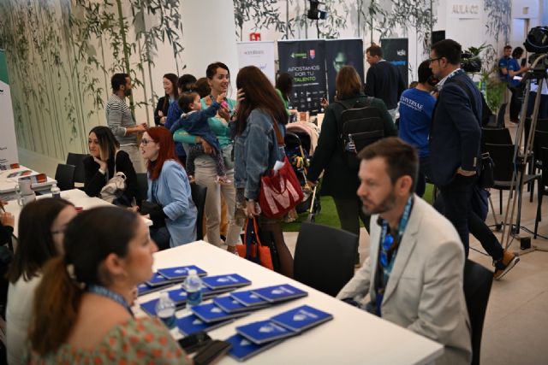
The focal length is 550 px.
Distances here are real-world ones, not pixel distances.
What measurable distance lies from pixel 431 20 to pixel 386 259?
10011 mm

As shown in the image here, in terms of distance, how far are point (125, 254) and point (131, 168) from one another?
115 inches

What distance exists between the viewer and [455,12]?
469 inches

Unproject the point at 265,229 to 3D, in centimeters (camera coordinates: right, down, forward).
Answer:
(-6, 33, 378)

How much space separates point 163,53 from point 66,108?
3438 mm

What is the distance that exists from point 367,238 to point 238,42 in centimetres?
410

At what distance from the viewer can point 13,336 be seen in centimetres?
205

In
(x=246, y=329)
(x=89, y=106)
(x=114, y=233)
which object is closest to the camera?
(x=114, y=233)

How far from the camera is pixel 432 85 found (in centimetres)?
441

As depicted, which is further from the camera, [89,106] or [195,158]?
[89,106]

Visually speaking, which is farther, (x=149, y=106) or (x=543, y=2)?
(x=543, y=2)

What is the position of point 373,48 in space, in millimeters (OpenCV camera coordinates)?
(1310, -1766, 7172)

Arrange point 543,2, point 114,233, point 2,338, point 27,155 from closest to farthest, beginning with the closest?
point 114,233, point 2,338, point 27,155, point 543,2

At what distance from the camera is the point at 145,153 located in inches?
148

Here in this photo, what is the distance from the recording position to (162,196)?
382cm

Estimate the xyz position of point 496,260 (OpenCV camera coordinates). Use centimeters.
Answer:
(169, 59, 414)

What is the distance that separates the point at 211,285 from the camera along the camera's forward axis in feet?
7.95

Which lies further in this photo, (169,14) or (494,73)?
(494,73)

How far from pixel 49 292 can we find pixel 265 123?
2247 mm

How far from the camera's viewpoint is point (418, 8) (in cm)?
1074

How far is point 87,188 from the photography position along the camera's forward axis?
4391mm

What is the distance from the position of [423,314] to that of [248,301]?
0.69 meters

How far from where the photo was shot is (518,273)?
429 cm
